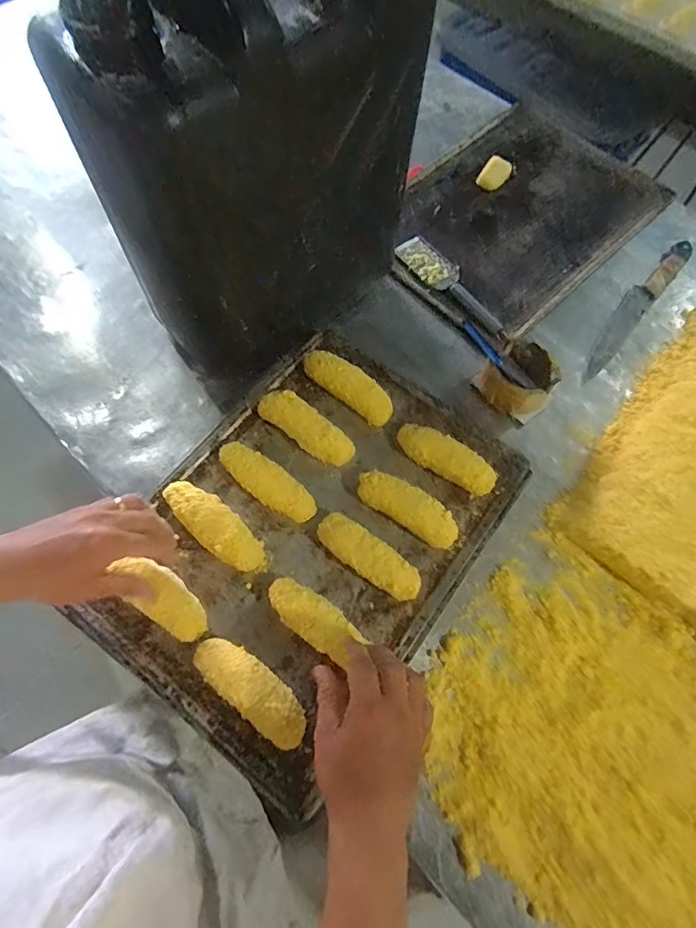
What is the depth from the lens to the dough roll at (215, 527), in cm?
53.3
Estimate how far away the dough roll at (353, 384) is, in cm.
61.9
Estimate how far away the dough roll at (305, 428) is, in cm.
59.7
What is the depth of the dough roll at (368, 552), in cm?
52.8
